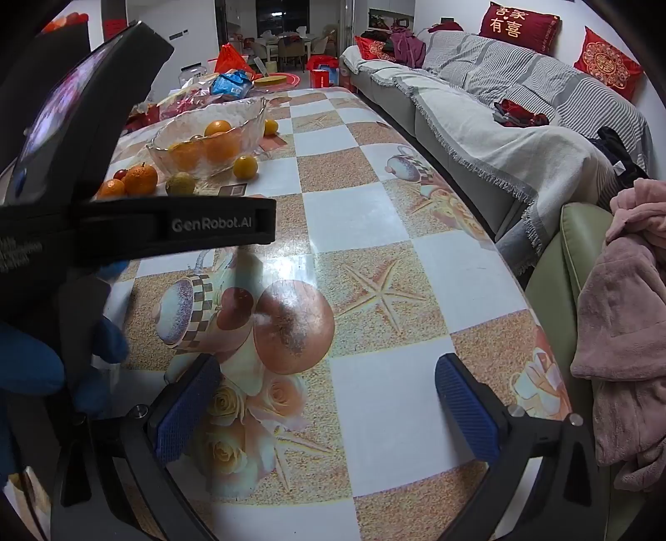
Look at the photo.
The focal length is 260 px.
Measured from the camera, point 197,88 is 0.62 m away.
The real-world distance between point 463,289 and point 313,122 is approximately 0.27 m.
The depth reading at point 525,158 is 0.48 m.
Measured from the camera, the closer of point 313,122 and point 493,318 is point 493,318.
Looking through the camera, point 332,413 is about 0.10 m away.
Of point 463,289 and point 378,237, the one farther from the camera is point 378,237.
